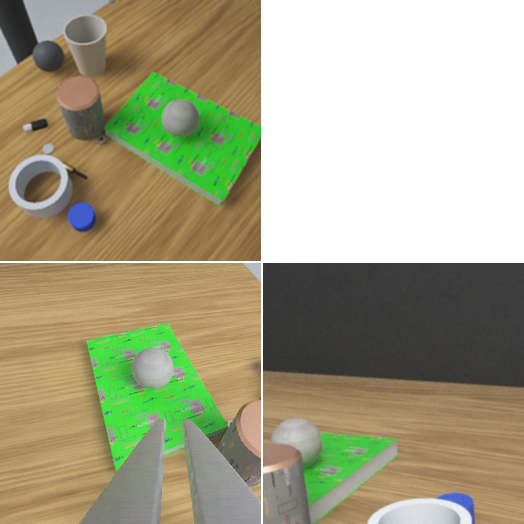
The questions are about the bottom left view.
**Estimate the distance from the camera to the book at (144, 404). Answer in cm. Just the number.**
36.8

**Give the depth of the ball at (152, 367) relative to the camera. Answer in cm. Just the number.**
33.0

**Tell me how far it is between the book at (144, 404) and the ball at (152, 367). Answer in cm. Just the number.**
6.6

**i need the depth for the point at (162, 348)
Answer in cm. Just the number.**
42.9

**From the camera, how far is the point at (123, 264), in cm? Just the number.**
65.9

**Checking: how far is the point at (83, 405) from my camera right now, in cm? Just the number.**
40.7

